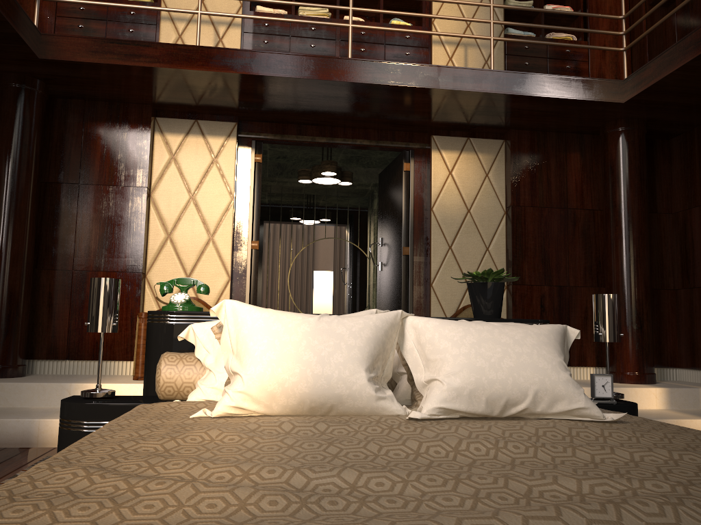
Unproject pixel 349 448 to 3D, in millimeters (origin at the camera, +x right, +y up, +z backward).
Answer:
(-2, -335, -1093)

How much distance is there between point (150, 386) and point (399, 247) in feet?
9.75

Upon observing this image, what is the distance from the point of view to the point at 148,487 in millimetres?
788

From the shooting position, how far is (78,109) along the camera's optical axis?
4293 millimetres

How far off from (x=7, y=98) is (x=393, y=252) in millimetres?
2952

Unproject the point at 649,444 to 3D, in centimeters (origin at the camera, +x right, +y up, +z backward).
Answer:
(61, -37, -124)

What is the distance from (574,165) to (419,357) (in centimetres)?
363

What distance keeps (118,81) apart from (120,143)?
50 cm

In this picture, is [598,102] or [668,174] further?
[668,174]

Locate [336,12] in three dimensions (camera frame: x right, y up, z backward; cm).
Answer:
(-11, 201, -487)

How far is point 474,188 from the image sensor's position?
4.73 meters

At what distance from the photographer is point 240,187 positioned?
4.62 m

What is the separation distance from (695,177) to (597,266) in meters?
0.98

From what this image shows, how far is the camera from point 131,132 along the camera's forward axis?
170 inches

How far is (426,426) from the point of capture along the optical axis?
1.30 meters

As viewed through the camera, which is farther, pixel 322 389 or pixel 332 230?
pixel 332 230

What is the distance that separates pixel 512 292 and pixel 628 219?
972 millimetres

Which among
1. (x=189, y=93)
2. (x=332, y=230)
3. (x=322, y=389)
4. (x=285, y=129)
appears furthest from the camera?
(x=332, y=230)

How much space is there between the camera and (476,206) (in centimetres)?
472

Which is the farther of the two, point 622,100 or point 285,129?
point 285,129

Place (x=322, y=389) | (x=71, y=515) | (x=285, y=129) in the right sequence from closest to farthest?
(x=71, y=515)
(x=322, y=389)
(x=285, y=129)

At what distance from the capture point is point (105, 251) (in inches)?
166

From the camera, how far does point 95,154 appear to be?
4.28 meters
